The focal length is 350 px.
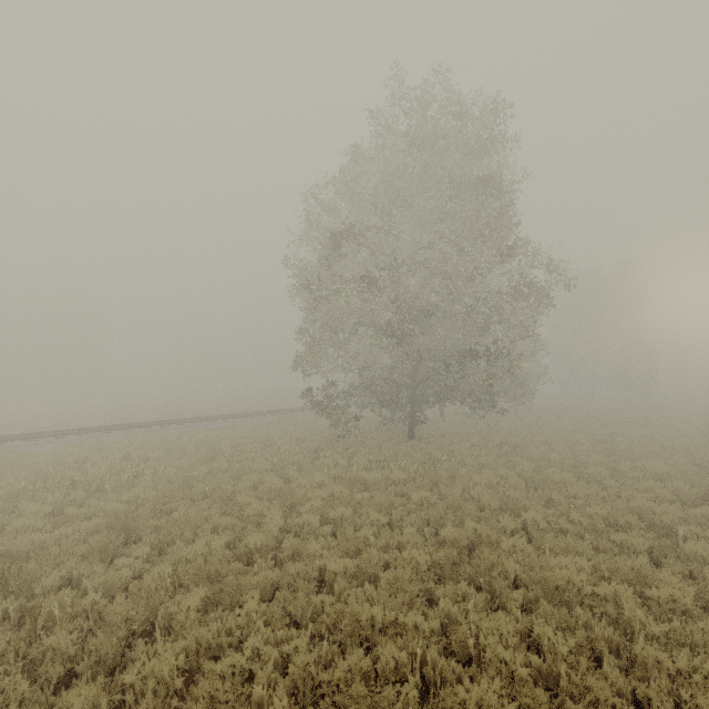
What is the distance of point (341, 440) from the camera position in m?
20.3

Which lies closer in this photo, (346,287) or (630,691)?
(630,691)

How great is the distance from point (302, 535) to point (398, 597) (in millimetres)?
3536

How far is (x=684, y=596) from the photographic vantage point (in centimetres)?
605

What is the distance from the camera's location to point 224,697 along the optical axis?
414 centimetres

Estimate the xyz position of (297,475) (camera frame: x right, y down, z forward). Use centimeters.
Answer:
(-210, 446, 1302)

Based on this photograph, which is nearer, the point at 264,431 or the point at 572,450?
the point at 572,450

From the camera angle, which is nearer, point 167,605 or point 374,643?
point 374,643

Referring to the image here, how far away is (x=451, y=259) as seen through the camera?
1639cm

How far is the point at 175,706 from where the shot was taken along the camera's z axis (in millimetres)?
4504

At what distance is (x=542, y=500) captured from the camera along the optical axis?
35.6ft

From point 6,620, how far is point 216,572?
3379mm

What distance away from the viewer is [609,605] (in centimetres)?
569

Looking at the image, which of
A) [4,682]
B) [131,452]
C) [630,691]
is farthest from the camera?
[131,452]

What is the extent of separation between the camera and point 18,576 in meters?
6.86

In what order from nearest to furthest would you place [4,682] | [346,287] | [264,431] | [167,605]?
[4,682], [167,605], [346,287], [264,431]

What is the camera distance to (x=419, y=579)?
699 cm

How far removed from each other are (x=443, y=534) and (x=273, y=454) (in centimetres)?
1054

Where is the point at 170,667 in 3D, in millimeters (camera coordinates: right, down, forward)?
(-2289, 3883, 4398)

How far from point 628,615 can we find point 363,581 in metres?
4.30

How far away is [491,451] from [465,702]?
44.4ft
